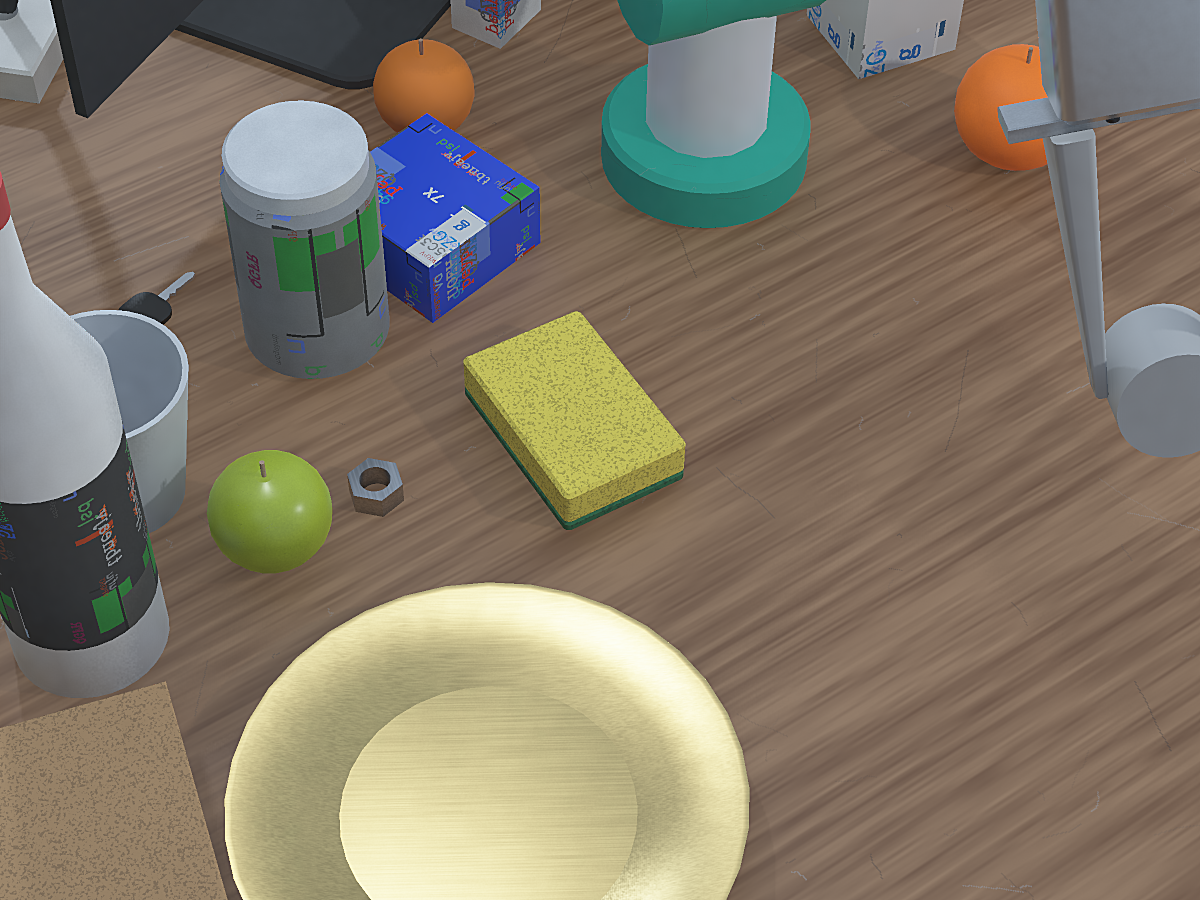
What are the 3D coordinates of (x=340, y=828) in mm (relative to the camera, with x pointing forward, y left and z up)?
(1009, 119, -173)

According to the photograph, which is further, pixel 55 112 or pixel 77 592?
pixel 55 112

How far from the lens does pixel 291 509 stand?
106.9 cm

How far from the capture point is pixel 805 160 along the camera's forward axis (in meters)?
1.281

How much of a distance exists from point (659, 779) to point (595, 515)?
16.2 cm

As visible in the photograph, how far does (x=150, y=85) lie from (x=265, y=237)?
0.935ft

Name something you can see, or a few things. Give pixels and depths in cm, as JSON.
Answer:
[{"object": "box", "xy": [449, 216], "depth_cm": 120.8}, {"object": "nut", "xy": [375, 476], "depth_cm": 114.0}]

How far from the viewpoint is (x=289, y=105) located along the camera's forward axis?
3.699 feet

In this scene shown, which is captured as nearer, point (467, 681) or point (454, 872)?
point (454, 872)

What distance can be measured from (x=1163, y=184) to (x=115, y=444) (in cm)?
65.8

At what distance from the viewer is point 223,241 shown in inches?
49.50

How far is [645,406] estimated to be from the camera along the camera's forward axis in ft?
3.751

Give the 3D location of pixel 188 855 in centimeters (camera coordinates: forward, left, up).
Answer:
(92.3, 17.2, -17.0)

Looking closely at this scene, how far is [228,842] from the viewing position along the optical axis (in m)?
0.986

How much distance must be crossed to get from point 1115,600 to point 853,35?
0.418 m

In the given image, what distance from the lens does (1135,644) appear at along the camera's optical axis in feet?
3.561

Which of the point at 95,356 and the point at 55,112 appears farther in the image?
the point at 55,112

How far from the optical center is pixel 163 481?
43.10 inches
